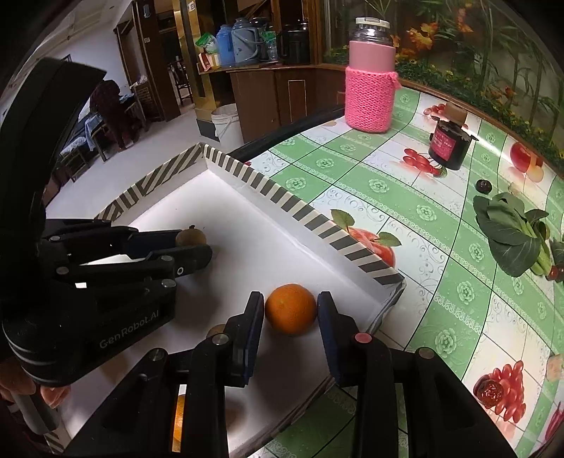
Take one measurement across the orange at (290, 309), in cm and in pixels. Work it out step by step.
True span ≈ 2.9 cm
Edge pixels: (289, 283), (292, 336)
Span in the image = sqrt((292 - 289)^2 + (336 - 283)^2) = 53 px
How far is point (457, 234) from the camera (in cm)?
16.5
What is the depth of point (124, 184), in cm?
168.6
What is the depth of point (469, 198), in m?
0.19
